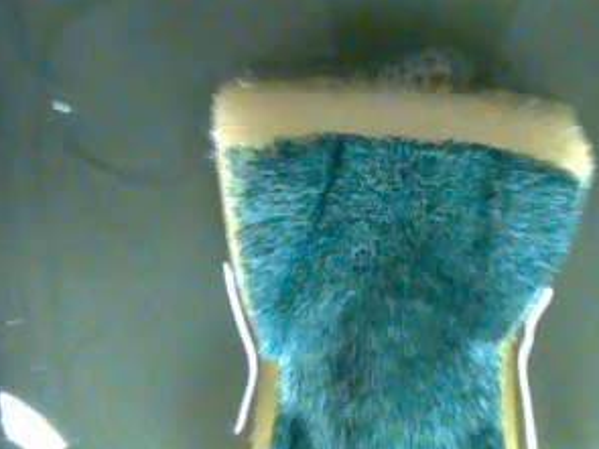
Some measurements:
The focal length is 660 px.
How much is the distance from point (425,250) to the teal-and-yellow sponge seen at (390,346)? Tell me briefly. Best guess: 0.016 m.
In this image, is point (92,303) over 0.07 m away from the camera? yes
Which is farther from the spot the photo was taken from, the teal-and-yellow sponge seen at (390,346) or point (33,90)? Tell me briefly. My answer is point (33,90).
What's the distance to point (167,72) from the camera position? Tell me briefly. The depth is 0.113 m.
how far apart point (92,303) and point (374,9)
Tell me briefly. It comes to 0.075 m.
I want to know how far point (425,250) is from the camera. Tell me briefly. I'd say 0.089 m.
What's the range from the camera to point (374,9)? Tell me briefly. 0.104 m from the camera.
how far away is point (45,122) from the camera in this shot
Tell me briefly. The camera is 0.119 m from point (45,122).
